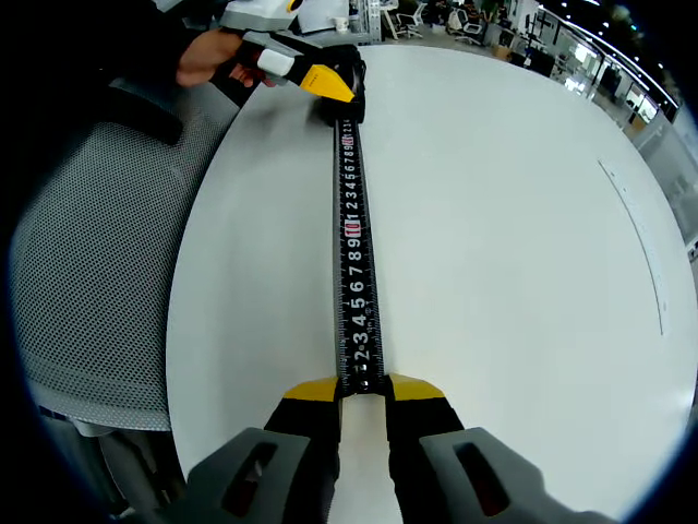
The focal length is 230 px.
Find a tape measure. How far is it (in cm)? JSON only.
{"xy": [360, 348], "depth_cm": 11.8}
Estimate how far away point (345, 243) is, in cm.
14.1
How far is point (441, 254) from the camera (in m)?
0.154
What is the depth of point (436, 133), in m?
0.204
